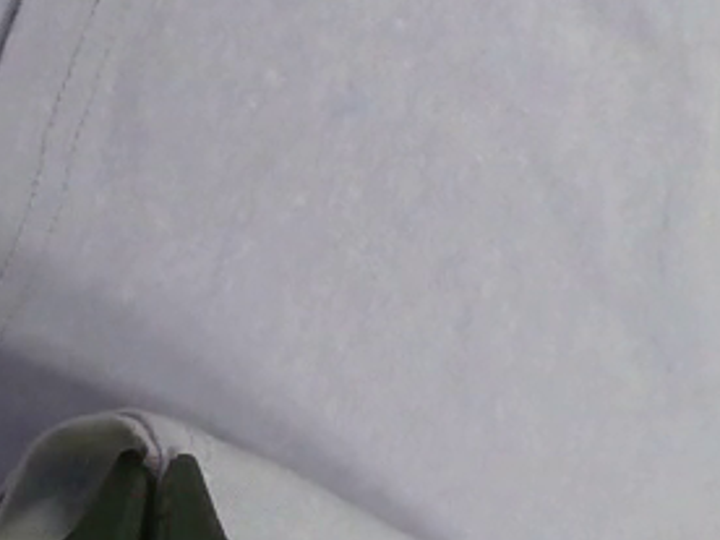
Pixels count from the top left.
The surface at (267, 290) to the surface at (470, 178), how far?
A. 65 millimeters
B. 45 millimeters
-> A.
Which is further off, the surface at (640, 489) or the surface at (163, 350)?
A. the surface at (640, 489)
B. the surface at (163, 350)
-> A.
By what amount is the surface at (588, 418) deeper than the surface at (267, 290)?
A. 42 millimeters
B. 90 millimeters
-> B.
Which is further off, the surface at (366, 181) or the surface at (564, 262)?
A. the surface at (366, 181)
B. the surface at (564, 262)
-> B.
